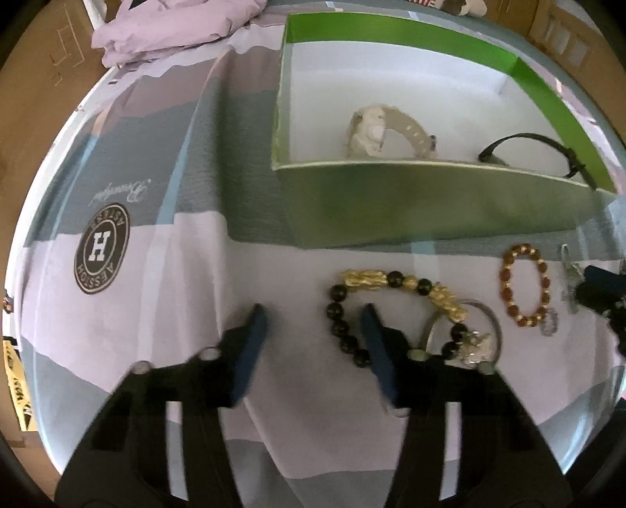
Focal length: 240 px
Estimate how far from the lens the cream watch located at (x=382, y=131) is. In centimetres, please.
11.6
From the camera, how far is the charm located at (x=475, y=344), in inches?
4.0
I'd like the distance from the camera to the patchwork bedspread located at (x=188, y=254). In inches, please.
5.4
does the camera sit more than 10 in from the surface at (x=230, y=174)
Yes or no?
no
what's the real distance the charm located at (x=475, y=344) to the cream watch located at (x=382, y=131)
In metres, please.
0.128
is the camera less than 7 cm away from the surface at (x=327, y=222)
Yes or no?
no
